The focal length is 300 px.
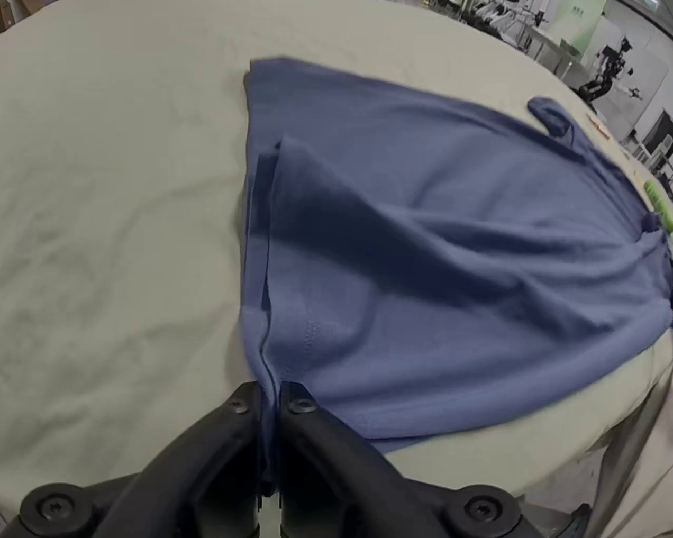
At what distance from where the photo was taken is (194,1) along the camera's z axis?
374mm

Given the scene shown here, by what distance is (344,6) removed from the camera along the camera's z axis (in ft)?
1.647

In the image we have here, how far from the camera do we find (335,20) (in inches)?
16.16

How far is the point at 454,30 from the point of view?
2.158ft

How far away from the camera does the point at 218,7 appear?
0.359m

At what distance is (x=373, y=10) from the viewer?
0.538 metres

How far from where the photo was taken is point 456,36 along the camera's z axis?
605 mm

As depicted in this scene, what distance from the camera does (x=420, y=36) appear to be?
0.479 m
